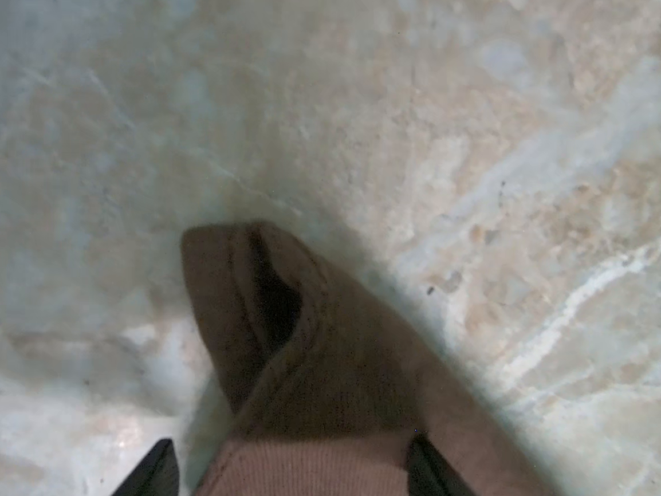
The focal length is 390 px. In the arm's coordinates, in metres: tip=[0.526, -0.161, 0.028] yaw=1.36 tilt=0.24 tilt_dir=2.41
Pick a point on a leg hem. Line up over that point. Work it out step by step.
Leg hem: at (244, 288)
Going straight down, the gripper lands at: (287, 450)
Error right in the picture ≈ -0.009 m
Error up in the picture ≈ 0.039 m
Picture right, in the arm's axes = (cos(yaw), sin(yaw)) = (cos(1.36), sin(1.36)) = (0.209, 0.978)
Picture up, in the arm's axes = (-sin(yaw), cos(yaw)) = (-0.978, 0.209)
Move = error right * picture right + error up * picture up = -0.009 * (0.209, 0.978) + 0.039 * (-0.978, 0.209) = (-0.040, -0.001) m
Goal = tip + move = (0.526, -0.161) + (-0.040, -0.001) = (0.486, -0.162) m
Distance to move = sqrt((-0.040)^2 + (-0.001)^2) = 0.040 m
Lined up before the move (within 0.02 m)? 0.040 >= 0.02, so no
